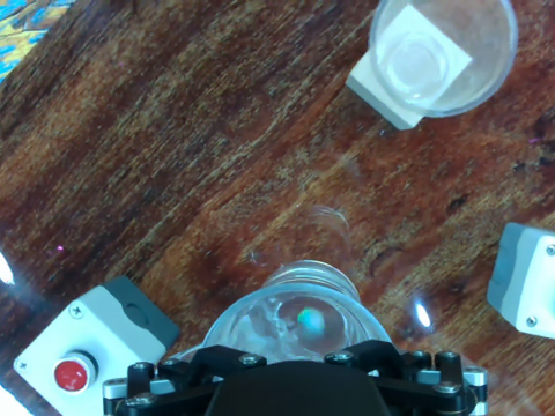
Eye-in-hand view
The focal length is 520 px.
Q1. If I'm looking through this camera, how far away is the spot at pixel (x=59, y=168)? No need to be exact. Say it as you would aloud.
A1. forty-six centimetres

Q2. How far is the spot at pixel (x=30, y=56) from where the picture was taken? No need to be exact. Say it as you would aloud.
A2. forty-five centimetres

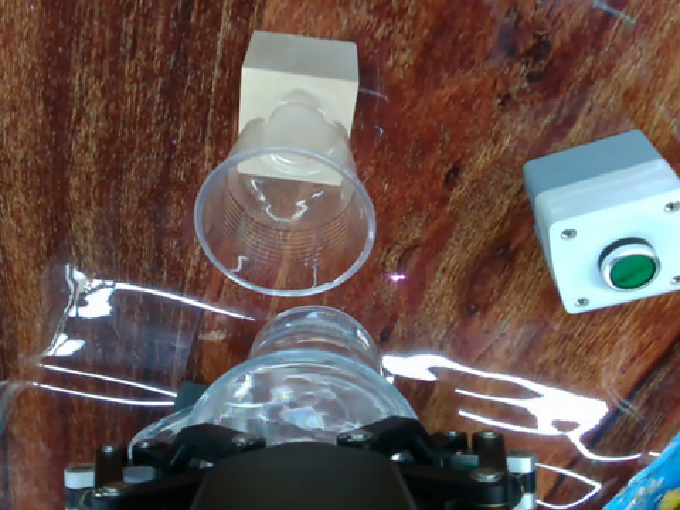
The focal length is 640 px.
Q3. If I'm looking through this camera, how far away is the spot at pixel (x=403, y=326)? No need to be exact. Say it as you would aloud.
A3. fifty centimetres

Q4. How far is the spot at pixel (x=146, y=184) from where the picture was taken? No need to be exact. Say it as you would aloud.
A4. forty-three centimetres

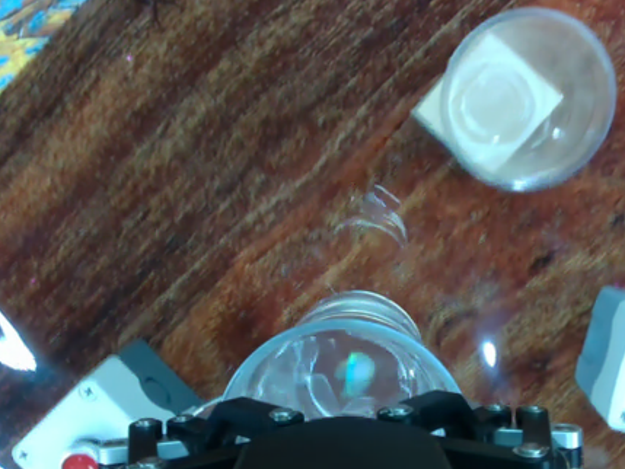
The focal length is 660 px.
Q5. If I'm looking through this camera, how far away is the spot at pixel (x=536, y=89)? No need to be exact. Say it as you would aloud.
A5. thirty-seven centimetres

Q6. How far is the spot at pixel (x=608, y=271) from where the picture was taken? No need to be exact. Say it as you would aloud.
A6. forty-four centimetres

